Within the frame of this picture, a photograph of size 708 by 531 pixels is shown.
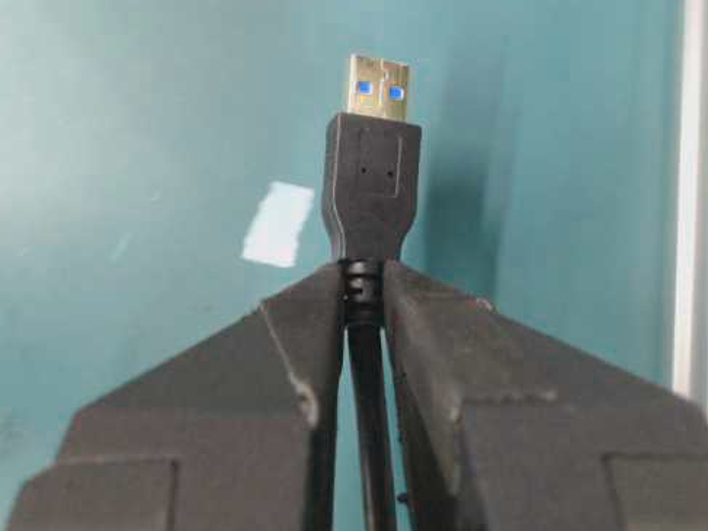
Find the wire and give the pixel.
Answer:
(371,207)

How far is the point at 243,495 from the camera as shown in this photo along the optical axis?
7.8 cm

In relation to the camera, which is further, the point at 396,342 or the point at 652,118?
the point at 652,118

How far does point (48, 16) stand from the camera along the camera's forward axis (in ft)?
0.71

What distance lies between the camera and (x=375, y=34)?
0.21 metres

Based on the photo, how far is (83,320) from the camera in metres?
0.20

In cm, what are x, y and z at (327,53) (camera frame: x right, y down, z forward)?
(-0.6, -4.7, 21.1)

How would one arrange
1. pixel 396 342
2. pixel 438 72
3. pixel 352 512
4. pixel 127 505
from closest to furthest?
pixel 127 505, pixel 396 342, pixel 352 512, pixel 438 72

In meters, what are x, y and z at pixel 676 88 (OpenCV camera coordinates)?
(0.067, -0.037, 0.196)

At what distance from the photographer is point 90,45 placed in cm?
21.3

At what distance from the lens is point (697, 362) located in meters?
0.19

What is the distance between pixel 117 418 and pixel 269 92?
13.3cm

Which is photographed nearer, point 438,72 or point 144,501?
point 144,501

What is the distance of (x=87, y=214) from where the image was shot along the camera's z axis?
0.20m

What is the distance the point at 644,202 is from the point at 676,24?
0.04 metres

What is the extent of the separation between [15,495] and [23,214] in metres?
0.06

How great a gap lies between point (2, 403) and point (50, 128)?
6.1cm

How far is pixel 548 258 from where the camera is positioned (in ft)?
0.65
